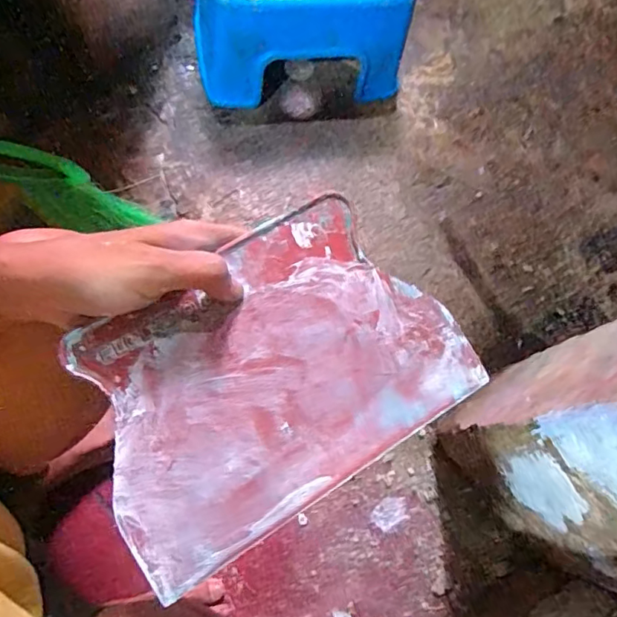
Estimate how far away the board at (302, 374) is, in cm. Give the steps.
Endpoints: (121, 536), (448, 309)
True size ≈ 21.5 cm
Apparent size = √((448 − 121)² + (536 − 309)²) = 398 px
Focal length ≈ 530 px
Depth = focal length × true size ÷ apparent size = 530 × 21.5 ÷ 398 = 28.6 cm
